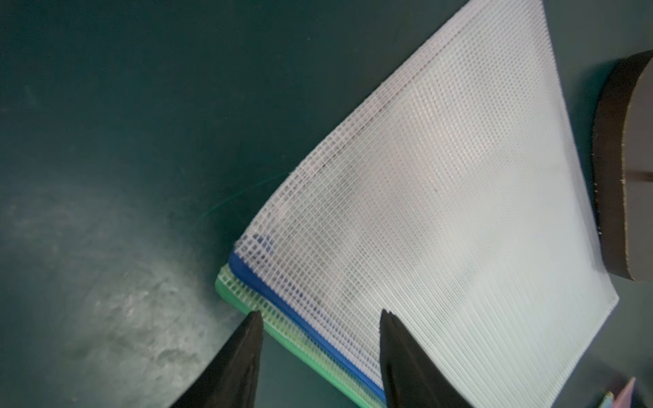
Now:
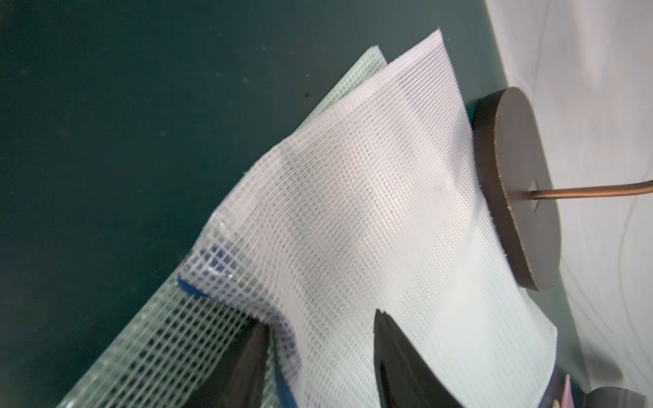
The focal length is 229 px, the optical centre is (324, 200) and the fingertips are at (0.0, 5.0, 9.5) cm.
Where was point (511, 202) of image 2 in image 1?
[626, 176]
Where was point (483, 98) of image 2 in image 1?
[626, 58]
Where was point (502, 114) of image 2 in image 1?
[643, 79]
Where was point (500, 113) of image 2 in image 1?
[644, 76]
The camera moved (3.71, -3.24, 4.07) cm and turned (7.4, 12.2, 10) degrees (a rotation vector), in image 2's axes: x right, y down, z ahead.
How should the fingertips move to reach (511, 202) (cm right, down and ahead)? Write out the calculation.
In image 1: (626, 176)
Lens distortion: small
Without the rotation = (626, 176) rotated by (-7.4, -12.2, -10) degrees = (513, 170)
Disparity in y = 170 - 202 = -32 px
Pixels from centre = 170 - 200 = -30 px
Depth = (focal length * move down - pixels from centre * move ahead) / disparity = (229 * (-3.24) - (-30) * 4.07) / (-32) = (-741.96 - (-122.1)) / (-32) = -619.86 / (-32) = 19.4 cm
Right of the camera = (x - centre x) * depth / focal length = (511 - 324) * 19.4 / 229 = 15.8 cm
Down from the camera = (y - centre y) * depth / focal length = (202 - 200) * 19.4 / 229 = 0.2 cm
Offset = (right, down, depth) - fingertips = (15.8, 0.2, 19.4) - (0.0, 5.0, 9.5) = (15.8, -4.8, 9.9) cm
Is that point where the fingertips would close? no
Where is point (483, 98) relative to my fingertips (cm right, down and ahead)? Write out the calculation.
In image 1: (626, 58)
Lens distortion: small
Without the rotation = (626, 58) rotated by (-7.4, -12.2, -10) degrees = (489, 85)
Disparity in y = 85 - 98 = -13 px
Pixels from centre = 85 - 200 = -115 px
Depth = (focal length * move down - pixels from centre * move ahead) / disparity = (229 * (-3.24) - (-115) * 4.07) / (-13) = (-741.96 - (-468.05)) / (-13) = -273.91 / (-13) = 21.1 cm
Right of the camera ≈ 14.7 cm
Down from the camera ≈ -8.8 cm
Offset = (right, down, depth) - fingertips = (14.7, -8.8, 21.1) - (0.0, 5.0, 9.5) = (14.7, -13.8, 11.6) cm
Is that point where the fingertips would close? no
